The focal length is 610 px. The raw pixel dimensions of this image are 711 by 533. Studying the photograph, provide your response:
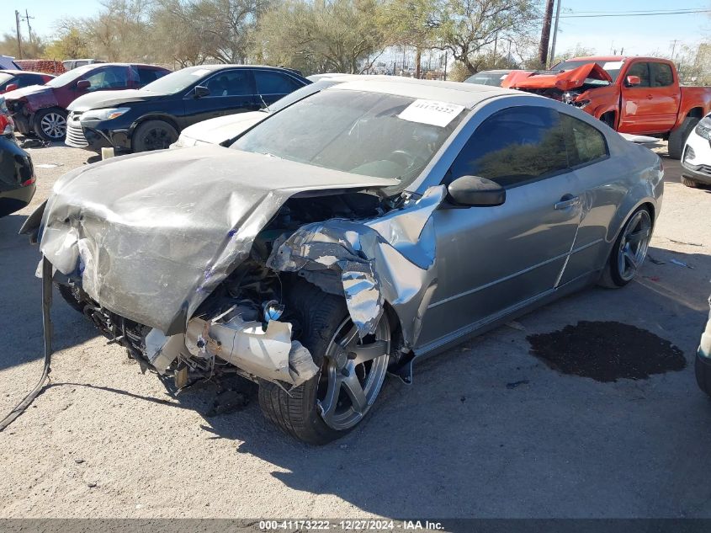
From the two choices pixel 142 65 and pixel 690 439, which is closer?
pixel 690 439

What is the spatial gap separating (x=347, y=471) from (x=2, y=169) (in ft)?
14.6

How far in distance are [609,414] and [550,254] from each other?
117cm

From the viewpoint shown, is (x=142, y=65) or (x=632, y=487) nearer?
(x=632, y=487)

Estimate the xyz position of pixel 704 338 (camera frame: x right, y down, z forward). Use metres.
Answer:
(1.88, 0.39, 3.29)

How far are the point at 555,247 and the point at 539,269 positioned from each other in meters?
0.21

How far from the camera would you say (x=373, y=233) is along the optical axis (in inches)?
112

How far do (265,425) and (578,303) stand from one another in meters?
3.07

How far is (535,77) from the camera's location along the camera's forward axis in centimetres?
1016

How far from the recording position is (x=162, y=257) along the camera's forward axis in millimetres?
2703

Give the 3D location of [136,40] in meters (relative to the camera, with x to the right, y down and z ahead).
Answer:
(-14.63, -15.08, 40.84)

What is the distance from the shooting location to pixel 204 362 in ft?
9.39

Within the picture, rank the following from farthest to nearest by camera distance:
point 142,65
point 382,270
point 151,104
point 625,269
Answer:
point 142,65 > point 151,104 > point 625,269 > point 382,270

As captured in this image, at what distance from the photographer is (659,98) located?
1226cm

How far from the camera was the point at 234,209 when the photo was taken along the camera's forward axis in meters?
2.78

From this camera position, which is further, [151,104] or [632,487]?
[151,104]

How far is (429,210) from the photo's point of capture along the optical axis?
3.14 m

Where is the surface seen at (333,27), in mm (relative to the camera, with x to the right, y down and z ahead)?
(-1117, -12206, 31188)

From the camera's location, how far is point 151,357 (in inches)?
109

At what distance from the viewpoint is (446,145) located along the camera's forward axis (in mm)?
3564

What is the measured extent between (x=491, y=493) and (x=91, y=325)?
289 cm

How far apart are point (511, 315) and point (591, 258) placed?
3.69 feet

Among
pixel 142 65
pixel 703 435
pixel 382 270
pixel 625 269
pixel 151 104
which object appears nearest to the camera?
pixel 382 270
